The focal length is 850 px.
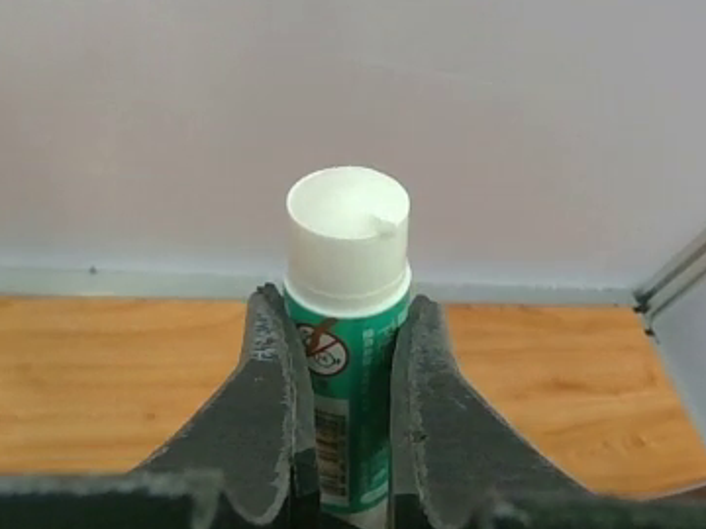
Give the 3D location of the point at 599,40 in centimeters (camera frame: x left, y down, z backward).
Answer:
(-17.8, -16.3, -60.2)

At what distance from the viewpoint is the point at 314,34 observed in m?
0.529

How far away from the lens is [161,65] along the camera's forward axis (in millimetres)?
517

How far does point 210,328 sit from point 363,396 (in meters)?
0.579

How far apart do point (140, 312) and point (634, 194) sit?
1.524ft

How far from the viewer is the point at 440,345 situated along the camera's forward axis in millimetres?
121

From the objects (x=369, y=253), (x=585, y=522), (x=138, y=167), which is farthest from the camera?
(x=138, y=167)

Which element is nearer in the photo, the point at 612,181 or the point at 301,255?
the point at 301,255

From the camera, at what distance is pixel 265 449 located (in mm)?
85

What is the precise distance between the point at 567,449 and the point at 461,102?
1.097 ft

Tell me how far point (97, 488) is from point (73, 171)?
0.570 meters

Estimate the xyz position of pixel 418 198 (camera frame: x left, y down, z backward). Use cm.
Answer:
(-5.5, -5.5, -70.7)

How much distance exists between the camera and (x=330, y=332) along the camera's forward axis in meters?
0.122

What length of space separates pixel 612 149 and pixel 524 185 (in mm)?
81

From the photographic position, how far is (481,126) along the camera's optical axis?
65.1 centimetres

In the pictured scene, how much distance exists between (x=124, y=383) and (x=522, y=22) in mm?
374

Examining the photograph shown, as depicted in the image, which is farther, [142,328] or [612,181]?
[612,181]

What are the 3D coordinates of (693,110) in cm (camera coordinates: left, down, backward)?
(-28.9, -13.1, -70.7)

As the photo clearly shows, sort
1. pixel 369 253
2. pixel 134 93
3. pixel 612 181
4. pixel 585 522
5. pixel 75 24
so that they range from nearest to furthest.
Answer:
1. pixel 585 522
2. pixel 369 253
3. pixel 75 24
4. pixel 134 93
5. pixel 612 181

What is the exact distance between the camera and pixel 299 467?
0.268ft

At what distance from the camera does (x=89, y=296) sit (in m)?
0.643

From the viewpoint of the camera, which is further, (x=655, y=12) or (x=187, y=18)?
(x=655, y=12)

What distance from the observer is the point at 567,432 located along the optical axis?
77.3cm
